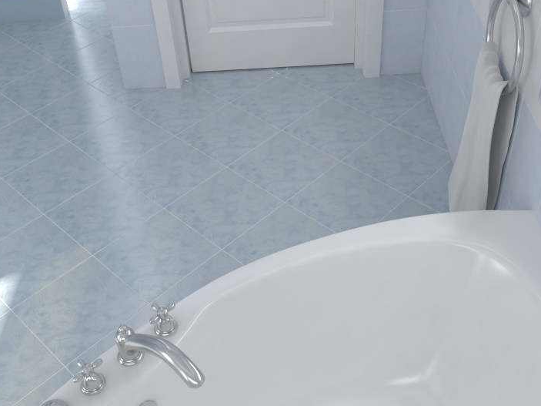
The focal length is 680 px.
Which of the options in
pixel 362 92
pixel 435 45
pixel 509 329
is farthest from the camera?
pixel 362 92

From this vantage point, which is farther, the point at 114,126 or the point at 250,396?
the point at 114,126

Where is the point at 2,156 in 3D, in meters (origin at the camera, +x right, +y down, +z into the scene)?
(-1.17, -0.20, 2.95)

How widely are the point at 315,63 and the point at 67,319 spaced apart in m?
1.77

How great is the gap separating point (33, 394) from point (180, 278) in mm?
594

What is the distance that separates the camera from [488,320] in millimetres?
1807

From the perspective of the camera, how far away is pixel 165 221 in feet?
8.49

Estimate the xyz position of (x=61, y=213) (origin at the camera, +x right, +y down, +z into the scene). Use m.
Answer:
(-0.81, 0.04, 2.65)

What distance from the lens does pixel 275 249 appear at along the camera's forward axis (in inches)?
96.5

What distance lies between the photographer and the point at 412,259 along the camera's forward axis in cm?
185

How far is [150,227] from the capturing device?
2.57m

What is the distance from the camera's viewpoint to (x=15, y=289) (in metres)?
2.37

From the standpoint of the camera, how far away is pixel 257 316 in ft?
5.92

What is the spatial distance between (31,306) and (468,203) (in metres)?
1.50

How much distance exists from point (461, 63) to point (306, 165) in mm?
719

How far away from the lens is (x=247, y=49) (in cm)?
329

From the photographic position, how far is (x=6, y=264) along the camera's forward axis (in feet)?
8.08

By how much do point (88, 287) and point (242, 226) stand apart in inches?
23.3

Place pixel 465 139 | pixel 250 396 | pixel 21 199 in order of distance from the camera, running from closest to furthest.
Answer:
pixel 250 396, pixel 465 139, pixel 21 199

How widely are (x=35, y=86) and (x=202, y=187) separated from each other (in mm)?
1217

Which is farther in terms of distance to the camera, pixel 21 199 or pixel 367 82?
pixel 367 82

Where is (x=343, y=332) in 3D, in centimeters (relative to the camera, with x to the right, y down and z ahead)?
(20, 36, 192)

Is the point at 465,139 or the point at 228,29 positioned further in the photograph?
the point at 228,29
